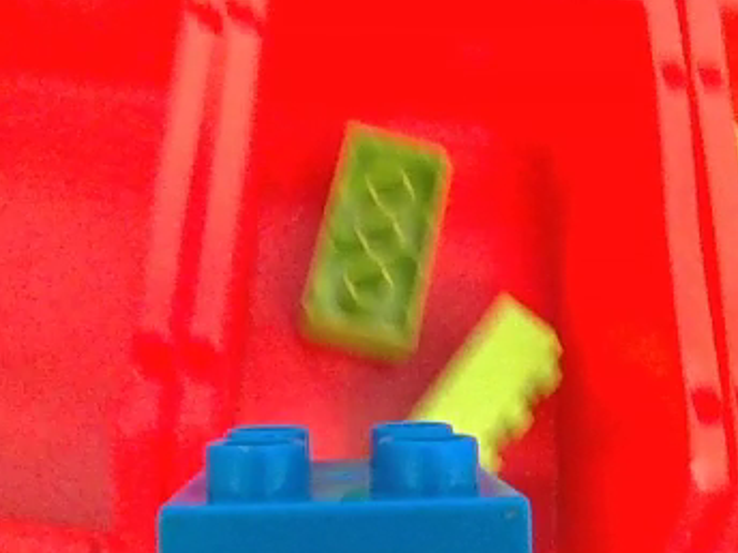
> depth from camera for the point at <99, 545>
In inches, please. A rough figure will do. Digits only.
7
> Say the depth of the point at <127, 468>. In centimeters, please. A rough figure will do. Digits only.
16
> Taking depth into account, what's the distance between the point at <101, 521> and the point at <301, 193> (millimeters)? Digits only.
118
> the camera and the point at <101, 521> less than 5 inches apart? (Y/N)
N
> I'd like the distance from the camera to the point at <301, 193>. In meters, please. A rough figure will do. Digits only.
0.28
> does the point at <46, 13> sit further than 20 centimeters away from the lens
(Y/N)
Y
